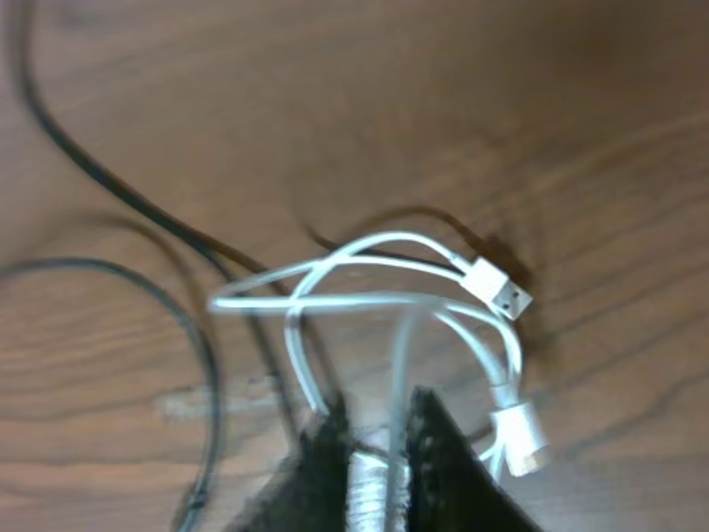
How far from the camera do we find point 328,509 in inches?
2.38

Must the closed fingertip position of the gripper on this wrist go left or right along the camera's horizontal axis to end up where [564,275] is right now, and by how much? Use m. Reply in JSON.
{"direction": "right", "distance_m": 0.079}

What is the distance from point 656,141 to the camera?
171mm

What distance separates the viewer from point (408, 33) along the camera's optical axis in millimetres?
198

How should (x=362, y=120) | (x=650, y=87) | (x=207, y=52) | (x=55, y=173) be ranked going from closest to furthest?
(x=650, y=87) → (x=362, y=120) → (x=207, y=52) → (x=55, y=173)

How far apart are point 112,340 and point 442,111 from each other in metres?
0.203

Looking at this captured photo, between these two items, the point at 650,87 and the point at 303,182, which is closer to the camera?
the point at 650,87

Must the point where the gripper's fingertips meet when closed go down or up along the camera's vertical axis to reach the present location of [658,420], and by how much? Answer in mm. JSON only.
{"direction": "down", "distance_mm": 24}

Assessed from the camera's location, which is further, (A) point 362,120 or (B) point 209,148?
(B) point 209,148

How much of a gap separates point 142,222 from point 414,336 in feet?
0.487

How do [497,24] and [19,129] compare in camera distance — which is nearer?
[497,24]

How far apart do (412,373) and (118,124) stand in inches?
7.53

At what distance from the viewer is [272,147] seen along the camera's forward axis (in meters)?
0.221

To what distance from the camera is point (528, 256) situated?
188mm

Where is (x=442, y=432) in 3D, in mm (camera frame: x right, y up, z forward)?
(14, -26, 75)

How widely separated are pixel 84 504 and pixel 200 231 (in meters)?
0.171

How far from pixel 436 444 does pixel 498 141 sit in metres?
0.148

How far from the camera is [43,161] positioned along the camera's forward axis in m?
0.264

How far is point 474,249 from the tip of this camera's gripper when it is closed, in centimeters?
11.7

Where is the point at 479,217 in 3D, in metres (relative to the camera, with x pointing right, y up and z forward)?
(0.051, 0.020, 0.193)

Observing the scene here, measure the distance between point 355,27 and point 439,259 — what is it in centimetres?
10.6

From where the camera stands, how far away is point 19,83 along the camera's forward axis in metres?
0.266

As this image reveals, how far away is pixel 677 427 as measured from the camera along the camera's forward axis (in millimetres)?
175

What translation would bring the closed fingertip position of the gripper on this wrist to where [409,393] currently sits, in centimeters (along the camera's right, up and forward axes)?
(2.1, -2.1, 11.2)

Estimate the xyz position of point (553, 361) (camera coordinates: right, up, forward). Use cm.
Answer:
(7.9, -3.8, 18.7)

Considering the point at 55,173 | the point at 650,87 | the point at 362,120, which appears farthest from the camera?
the point at 55,173

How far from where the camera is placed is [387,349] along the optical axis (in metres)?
0.209
